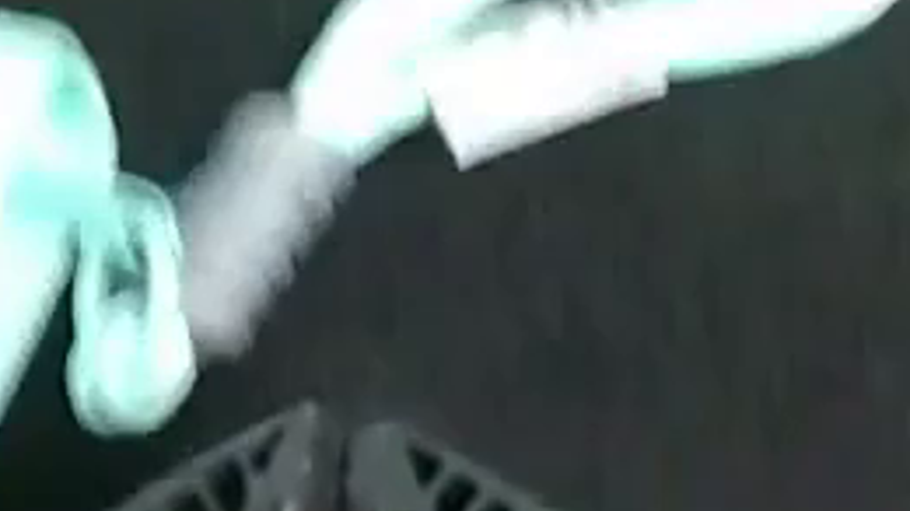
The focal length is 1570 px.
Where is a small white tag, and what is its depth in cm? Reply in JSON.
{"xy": [561, 68], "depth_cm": 22.5}
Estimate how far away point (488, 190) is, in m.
0.217
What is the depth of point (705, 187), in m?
0.217
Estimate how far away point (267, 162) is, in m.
0.212
